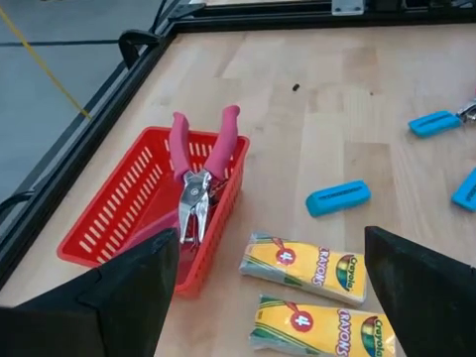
(1) From the camera's perspective, should a hand pushing the blue eraser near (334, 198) sideways away from the gripper start on its right or left side?
Solution: Left
(2) Relative to the blue eraser, does the gripper go away from or toward it when sliding slightly right in the camera's view?
Solution: Toward
